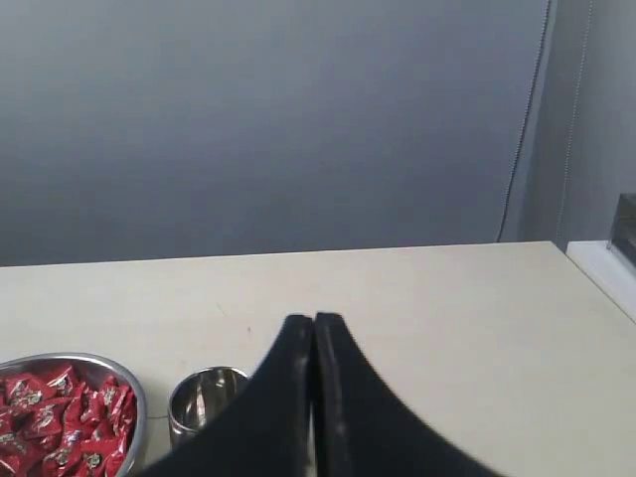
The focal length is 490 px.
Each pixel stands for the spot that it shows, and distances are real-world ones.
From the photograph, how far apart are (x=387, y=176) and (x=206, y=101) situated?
0.383 m

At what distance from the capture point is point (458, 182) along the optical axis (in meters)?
1.024

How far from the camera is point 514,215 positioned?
1077 mm

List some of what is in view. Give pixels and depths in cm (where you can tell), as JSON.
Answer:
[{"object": "cup", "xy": [201, 400], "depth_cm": 41.2}, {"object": "pale ledge", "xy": [606, 273], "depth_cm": 63.3}, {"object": "bowl", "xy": [120, 374], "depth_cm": 46.7}, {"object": "cable", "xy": [523, 131]}]

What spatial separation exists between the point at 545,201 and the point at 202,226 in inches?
28.38

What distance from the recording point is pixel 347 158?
976mm

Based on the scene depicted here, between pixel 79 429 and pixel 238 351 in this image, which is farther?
pixel 238 351

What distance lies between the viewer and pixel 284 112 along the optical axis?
3.031 ft

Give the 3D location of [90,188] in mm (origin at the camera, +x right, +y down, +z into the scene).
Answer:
(-436, -55, 952)

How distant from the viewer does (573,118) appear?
93.9 cm

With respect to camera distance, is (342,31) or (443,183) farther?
(443,183)

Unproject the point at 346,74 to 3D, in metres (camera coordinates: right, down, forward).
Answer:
(0.055, -0.264, 0.906)

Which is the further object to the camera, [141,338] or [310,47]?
[310,47]

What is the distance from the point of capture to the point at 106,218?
0.981 meters

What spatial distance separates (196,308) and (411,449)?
1.924 ft

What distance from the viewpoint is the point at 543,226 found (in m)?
1.056

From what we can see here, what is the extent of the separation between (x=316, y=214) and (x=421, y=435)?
952 millimetres

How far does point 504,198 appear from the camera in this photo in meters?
1.053
